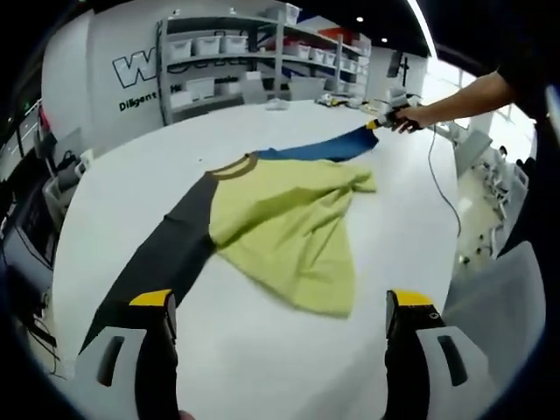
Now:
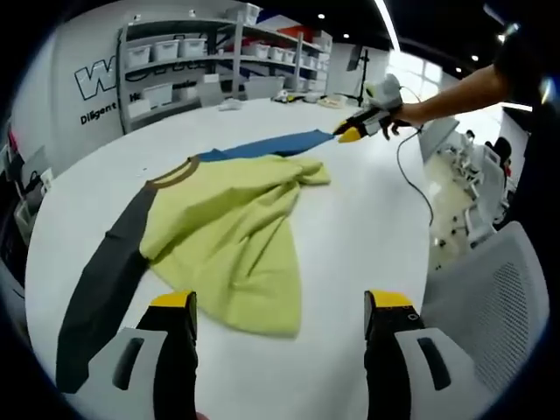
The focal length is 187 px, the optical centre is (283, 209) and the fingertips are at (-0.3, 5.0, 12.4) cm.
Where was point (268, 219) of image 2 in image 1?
[328, 218]
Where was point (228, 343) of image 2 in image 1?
[291, 320]
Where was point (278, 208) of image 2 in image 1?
[336, 210]
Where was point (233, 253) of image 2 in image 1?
[299, 245]
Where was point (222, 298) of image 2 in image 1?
[291, 282]
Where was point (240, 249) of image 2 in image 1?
[305, 242]
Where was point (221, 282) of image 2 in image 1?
[291, 268]
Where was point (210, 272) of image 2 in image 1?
[279, 259]
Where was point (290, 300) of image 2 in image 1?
[346, 287]
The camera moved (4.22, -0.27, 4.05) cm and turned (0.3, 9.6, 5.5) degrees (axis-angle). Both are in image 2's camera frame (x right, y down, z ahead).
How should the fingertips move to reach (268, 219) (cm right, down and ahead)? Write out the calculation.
Same point in image 1: (328, 218)
Lens distortion: small
Without the rotation = (328, 218) rotated by (-0.3, -9.6, -5.5) degrees = (297, 216)
Shift in x = 297 - 268 = 29 px
Pixels from centre = 297 - 283 = 14 px
Depth = (focal length · move right - pixels from centre · move ahead) / shift = (187 · 4.22 - 14 · 4.05) / 29 = (789.14 - 56.7) / 29 = 732.44 / 29 = 25.3 cm
Right of the camera = (x - centre x) · depth / focal length = (268 - 283) · 25.3 / 187 = -2.0 cm
Down from the camera = (y - centre y) · depth / focal length = (219 - 209) · 25.3 / 187 = 1.4 cm
From the fingertips = (right, down, depth) - fingertips = (-2.0, 1.4, 25.3) - (-0.3, 5.0, 12.4) = (-1.7, -3.6, 12.9) cm
Would the fingertips close on that exact spot? no
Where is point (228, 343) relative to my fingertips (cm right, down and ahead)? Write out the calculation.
Same point in image 1: (291, 320)
Lens distortion: too large to triangulate
Depth ≈ 13.5 cm
Right of the camera ≈ -5.1 cm
Down from the camera ≈ 12.5 cm
From the fingertips = (right, down, depth) - fingertips = (-5.1, 12.5, 13.5) - (-0.3, 5.0, 12.4) = (-4.8, 7.5, 1.1) cm
Would the fingertips close on that exact spot? no
